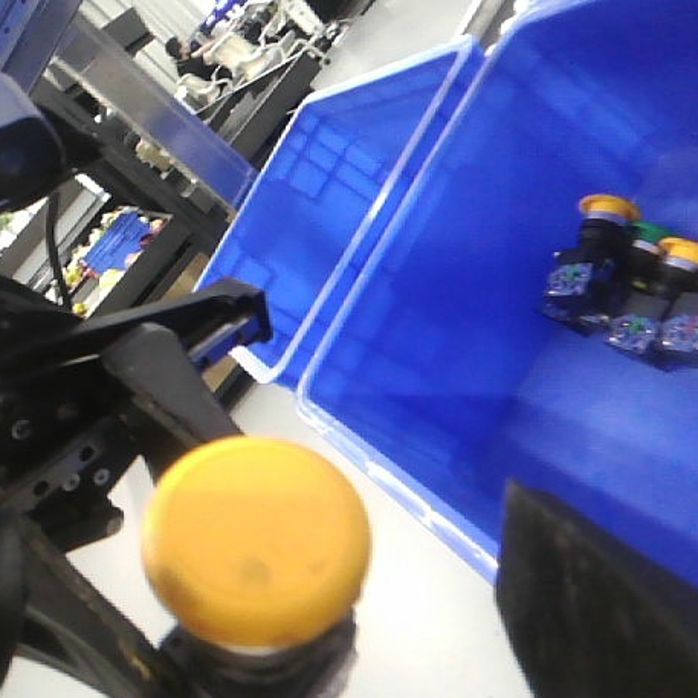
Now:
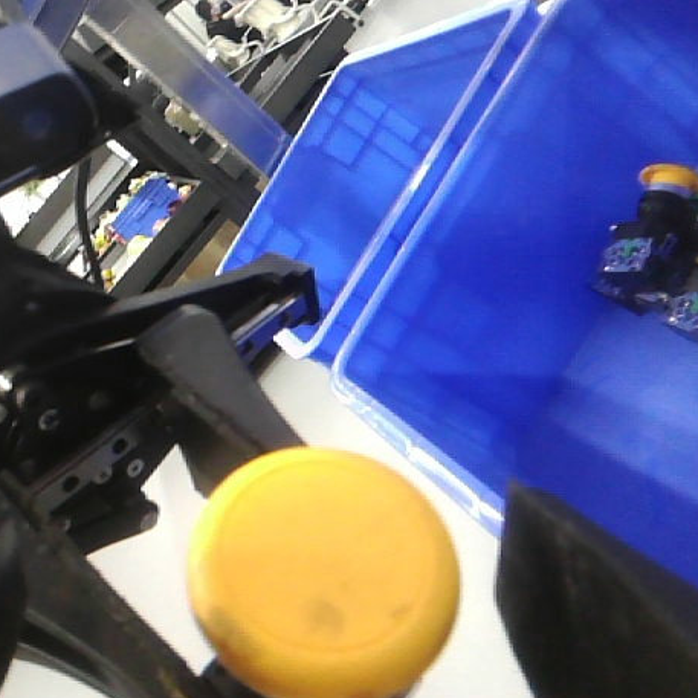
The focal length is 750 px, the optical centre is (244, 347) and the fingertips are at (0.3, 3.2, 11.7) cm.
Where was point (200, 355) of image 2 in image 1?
[159, 366]
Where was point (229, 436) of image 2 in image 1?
[185, 437]
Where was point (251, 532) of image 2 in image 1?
[194, 504]
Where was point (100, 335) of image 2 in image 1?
[68, 350]
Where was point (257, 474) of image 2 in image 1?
[200, 458]
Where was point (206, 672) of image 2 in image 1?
[163, 644]
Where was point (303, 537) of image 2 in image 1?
[235, 506]
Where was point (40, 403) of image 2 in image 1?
[13, 411]
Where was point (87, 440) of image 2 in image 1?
[56, 448]
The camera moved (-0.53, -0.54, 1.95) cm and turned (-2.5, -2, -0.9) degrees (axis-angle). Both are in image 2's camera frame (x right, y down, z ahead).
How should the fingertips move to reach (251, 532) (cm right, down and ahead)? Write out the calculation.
In image 1: (194, 504)
Lens distortion: small
Without the rotation = (194, 504) rotated by (2.5, 2, 0.9) degrees = (218, 469)
Shift in y = 469 - 532 = -63 px
Pixels from centre = 469 - 347 = 122 px
Depth = (focal length * move down - pixels from centre * move ahead) / shift = (750 * (-0.54) - 122 * 1.95) / (-63) = (-405 - 237.9) / (-63) = -642.9 / (-63) = 10.2 cm
Right of the camera = (x - centre x) * depth / focal length = (251 - 244) * 10.2 / 750 = 0.1 cm
Down from the camera = (y - centre y) * depth / focal length = (532 - 347) * 10.2 / 750 = 2.5 cm
Offset = (right, down, depth) - fingertips = (0.1, 2.5, 10.2) - (0.3, 3.2, 11.7) = (-0.2, -0.7, -1.5) cm
Between the fingers? maybe
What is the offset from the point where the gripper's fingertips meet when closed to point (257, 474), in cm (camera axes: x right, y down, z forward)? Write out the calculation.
In image 1: (200, 458)
Lens distortion: small
Without the rotation = (200, 458) rotated by (2.5, 2, 0.9) degrees = (225, 424)
Shift in y = 424 - 474 = -50 px
Pixels from centre = 424 - 347 = 77 px
Depth = (focal length * move down - pixels from centre * move ahead) / shift = (750 * (-0.54) - 77 * 1.95) / (-50) = (-405 - 150.15) / (-50) = -555.15 / (-50) = 11.1 cm
Right of the camera = (x - centre x) * depth / focal length = (257 - 244) * 11.1 / 750 = 0.2 cm
Down from the camera = (y - centre y) * depth / focal length = (474 - 347) * 11.1 / 750 = 1.9 cm
Offset = (right, down, depth) - fingertips = (0.2, 1.9, 11.1) - (0.3, 3.2, 11.7) = (-0.1, -1.3, -0.6) cm
Between the fingers? maybe
